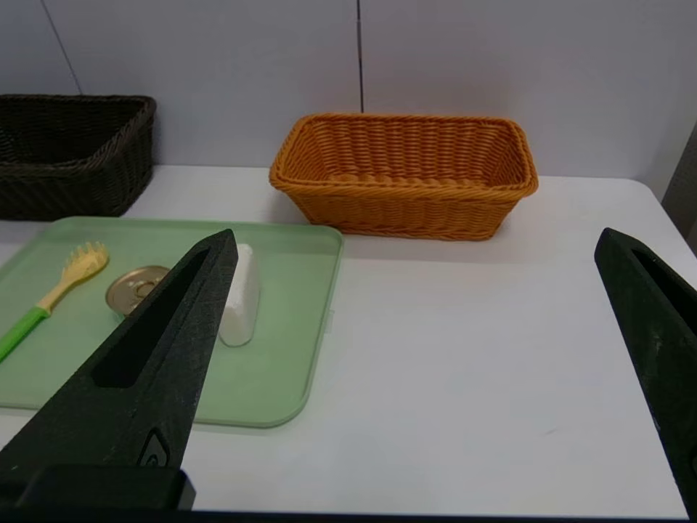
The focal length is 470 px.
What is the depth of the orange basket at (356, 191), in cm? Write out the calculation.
Actual size ≈ 28.9 cm
Opposite edges: (270, 172), (537, 181)
Size in pixels = √((537 − 270)² + (181 − 172)²) = 267 px
Distance = focal length × actual size / size in pixels = 470 × 28.9 / 267 = 50.9 cm
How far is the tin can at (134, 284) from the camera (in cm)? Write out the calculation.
Actual size ≈ 5.7 cm
Opposite edges: (111, 308), (152, 266)
Size in pixels = √((152 − 111)² + (308 − 266)²) = 59 px
Distance = focal length × actual size / size in pixels = 470 × 5.7 / 59 = 45.4 cm
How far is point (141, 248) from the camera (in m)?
0.563
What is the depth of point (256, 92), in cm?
64.3
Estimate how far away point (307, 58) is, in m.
0.603
